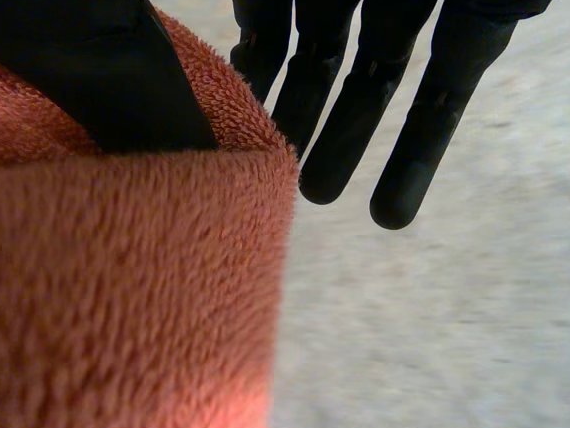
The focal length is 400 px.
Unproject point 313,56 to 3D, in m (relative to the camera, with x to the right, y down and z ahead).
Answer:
(0.009, -0.052, 0.130)

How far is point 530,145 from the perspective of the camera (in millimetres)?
460

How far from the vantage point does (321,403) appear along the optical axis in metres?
0.489

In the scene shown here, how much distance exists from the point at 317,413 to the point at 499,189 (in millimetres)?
347

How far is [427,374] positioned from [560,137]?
0.307 metres

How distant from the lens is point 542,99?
0.465 m

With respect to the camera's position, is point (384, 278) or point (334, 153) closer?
point (334, 153)

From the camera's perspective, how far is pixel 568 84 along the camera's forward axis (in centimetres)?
45.8

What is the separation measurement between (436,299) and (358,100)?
395 millimetres

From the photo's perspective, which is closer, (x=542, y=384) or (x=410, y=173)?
(x=410, y=173)

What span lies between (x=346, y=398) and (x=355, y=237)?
0.198 meters

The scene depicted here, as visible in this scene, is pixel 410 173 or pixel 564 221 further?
pixel 564 221

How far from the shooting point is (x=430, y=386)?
0.451m

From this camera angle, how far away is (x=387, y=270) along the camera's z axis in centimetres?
49.1

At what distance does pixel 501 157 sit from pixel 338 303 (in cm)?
26.2

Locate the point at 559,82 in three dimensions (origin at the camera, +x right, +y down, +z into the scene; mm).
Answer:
(316, -152, 462)

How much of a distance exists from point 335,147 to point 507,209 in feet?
1.320

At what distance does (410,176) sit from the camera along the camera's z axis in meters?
0.119

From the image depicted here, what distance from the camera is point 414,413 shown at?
45.2cm

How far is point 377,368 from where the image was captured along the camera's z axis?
18.69 inches

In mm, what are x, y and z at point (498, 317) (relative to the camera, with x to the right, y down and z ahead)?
(235, 114, 439)
